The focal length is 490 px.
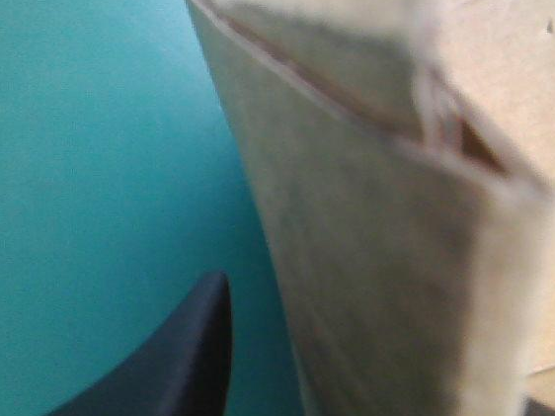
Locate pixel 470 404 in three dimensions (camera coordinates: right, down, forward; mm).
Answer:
(25, 25, 65)

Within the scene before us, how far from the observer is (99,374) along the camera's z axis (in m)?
0.202

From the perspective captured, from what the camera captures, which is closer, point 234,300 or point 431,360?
point 431,360

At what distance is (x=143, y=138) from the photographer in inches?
7.32

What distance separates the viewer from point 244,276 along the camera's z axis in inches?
7.66

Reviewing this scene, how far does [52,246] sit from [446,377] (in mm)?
165

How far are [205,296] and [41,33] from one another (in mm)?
135

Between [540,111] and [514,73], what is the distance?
17mm

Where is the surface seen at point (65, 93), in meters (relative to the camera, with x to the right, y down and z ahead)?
(-0.080, -0.043, 0.184)

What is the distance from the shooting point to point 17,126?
0.186 meters

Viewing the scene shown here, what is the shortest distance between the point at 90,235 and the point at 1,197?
0.037 m

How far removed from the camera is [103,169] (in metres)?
0.188

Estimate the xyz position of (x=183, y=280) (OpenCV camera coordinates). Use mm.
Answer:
(-37, 28, 195)

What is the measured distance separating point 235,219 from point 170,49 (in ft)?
0.227

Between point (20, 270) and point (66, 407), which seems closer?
point (66, 407)

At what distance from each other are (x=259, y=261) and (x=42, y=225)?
85 millimetres

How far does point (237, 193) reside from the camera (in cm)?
18.9

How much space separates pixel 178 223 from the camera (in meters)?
0.191

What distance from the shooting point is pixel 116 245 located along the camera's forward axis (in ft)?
0.633

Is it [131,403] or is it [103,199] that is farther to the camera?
[103,199]

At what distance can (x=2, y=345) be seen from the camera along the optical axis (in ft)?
0.657
